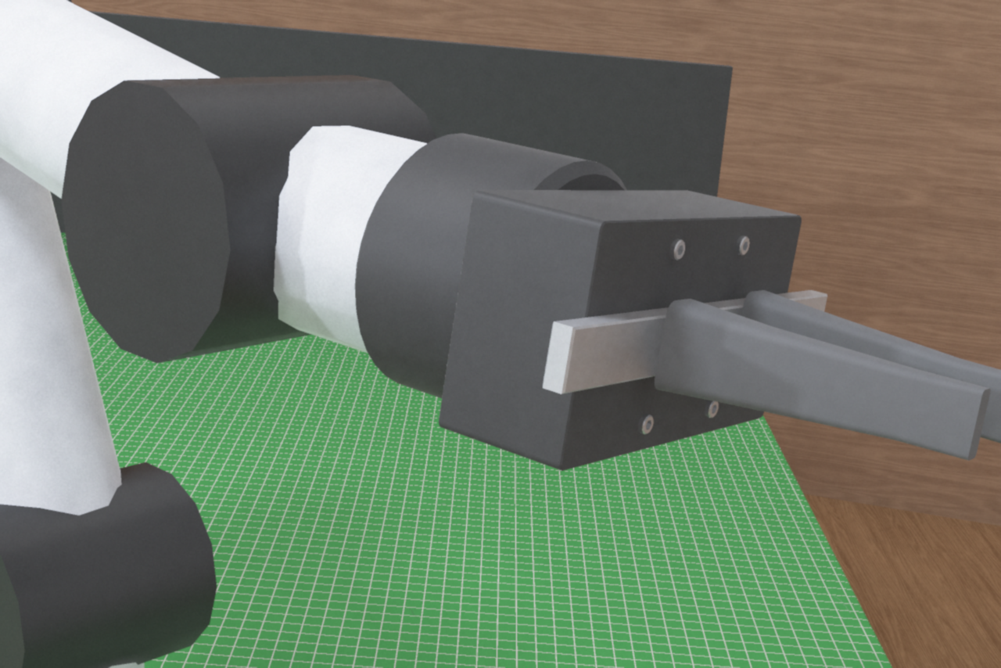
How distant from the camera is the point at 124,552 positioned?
59.5cm

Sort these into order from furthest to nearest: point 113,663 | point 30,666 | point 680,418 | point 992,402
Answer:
point 113,663, point 30,666, point 680,418, point 992,402

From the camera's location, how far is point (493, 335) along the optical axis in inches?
14.09

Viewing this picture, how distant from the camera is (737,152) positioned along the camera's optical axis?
302.2 centimetres

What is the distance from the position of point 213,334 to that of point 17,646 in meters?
0.200

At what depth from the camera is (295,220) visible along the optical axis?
42.2cm

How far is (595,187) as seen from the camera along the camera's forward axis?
0.401 meters

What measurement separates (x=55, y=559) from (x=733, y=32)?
2.563 meters

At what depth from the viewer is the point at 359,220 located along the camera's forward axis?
1.343ft

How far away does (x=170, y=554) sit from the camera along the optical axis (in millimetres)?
608

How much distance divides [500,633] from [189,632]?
30.2 cm

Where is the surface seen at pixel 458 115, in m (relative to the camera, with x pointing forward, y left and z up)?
(1.783, 0.049, 0.255)

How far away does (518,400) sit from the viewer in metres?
0.355

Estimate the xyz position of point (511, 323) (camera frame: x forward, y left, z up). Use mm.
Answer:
(354, -3, 2)

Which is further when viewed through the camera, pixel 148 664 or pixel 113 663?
pixel 148 664

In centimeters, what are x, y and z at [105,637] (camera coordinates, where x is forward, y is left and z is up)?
(58.9, 15.2, -11.7)

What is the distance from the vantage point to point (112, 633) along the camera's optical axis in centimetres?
59.0

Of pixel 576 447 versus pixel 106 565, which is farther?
pixel 106 565

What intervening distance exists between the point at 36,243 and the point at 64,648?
0.159 metres

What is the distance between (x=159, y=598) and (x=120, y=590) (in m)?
0.019

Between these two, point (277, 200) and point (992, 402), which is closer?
point (992, 402)

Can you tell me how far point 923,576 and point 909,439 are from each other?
2574mm

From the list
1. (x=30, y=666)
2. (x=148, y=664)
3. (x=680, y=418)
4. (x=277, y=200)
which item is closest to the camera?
(x=680, y=418)
